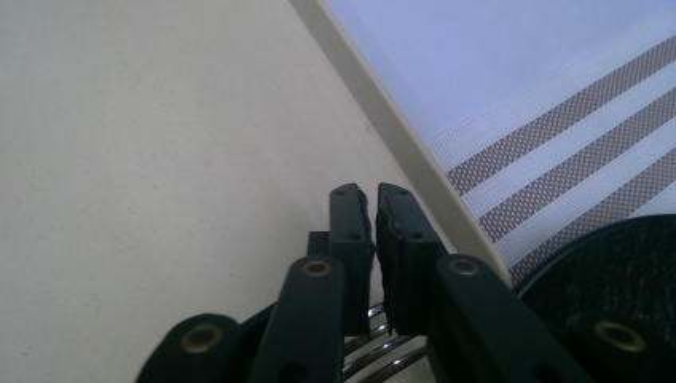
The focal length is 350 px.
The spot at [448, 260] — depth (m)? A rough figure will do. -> Around 0.07 metres.
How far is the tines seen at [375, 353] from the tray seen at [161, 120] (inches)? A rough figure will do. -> approx 5 inches
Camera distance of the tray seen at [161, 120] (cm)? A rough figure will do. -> Approximately 14 centimetres.
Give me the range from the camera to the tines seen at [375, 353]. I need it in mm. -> 101 millimetres or so.
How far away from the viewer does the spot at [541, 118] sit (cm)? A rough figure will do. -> Maybe 16 centimetres.
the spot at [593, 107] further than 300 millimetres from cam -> nope
